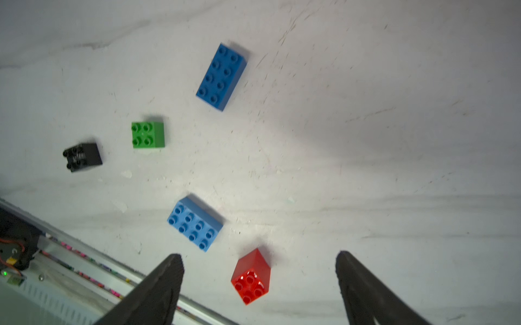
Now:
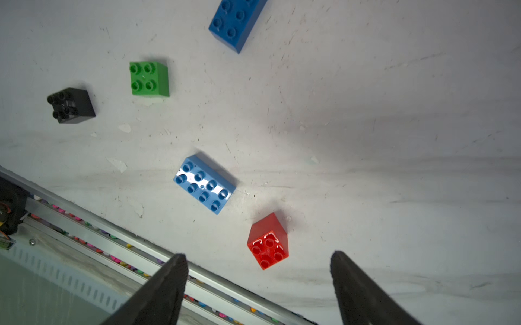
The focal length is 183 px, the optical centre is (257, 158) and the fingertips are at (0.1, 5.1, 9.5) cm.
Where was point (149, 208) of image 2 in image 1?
[146, 245]
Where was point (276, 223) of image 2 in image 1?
[260, 258]
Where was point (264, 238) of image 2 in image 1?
[246, 274]
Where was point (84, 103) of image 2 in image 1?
[93, 154]
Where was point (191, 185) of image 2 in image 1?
[182, 225]
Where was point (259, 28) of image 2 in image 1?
[238, 91]
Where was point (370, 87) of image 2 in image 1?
[334, 137]
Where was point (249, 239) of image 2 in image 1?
[234, 275]
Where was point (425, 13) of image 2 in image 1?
[374, 76]
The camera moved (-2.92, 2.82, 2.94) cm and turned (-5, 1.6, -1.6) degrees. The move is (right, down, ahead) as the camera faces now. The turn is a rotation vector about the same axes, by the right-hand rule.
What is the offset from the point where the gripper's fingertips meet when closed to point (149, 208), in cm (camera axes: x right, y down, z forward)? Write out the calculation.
Same point in image 1: (146, 245)
Lens distortion: small, but non-square pixels can throw off triangulation
Estimated depth ≈ 24.1 cm
Right of the camera ≈ -14.2 cm
Down from the camera ≈ 6.1 cm
From the fingertips = (right, down, depth) - fingertips = (-14.2, 6.1, 24.1) - (0.1, 5.1, 9.5) = (-14.3, 1.0, 14.6) cm
Between the fingers? no
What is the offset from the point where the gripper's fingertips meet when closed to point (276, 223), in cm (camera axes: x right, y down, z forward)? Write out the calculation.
Same point in image 1: (260, 258)
Lens distortion: small
Corrected for the turn = (260, 258) rotated by (5, -1.6, 1.6) degrees = (252, 238)
Parallax in x = 252 - 276 = -24 px
Pixels from centre = 252 - 257 = -5 px
Depth = (focal length × move right - pixels from centre × move ahead) / parallax = (183 × (-2.92) - (-5) × 2.94) / (-24) = (-534.36 - (-14.7)) / (-24) = -519.66 / (-24) = 21.7 cm
Right of the camera ≈ 2.3 cm
Down from the camera ≈ 7.1 cm
From the fingertips = (right, down, depth) - fingertips = (2.3, 7.1, 21.7) - (0.1, 5.1, 9.5) = (2.2, 2.0, 12.2) cm
Between the fingers? no
